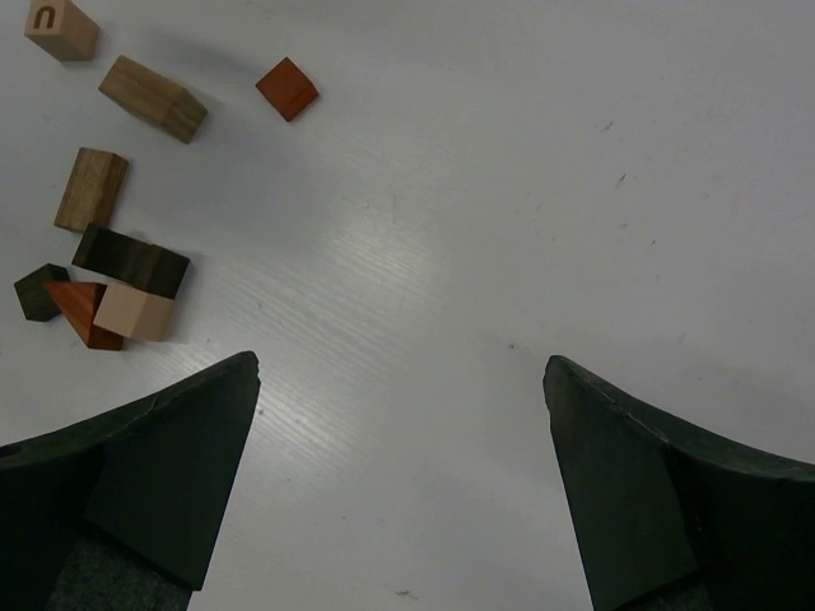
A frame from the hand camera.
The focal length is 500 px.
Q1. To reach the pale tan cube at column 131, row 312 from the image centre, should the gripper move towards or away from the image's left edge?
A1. Towards

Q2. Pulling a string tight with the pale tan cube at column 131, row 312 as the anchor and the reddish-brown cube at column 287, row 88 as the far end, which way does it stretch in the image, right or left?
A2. Right

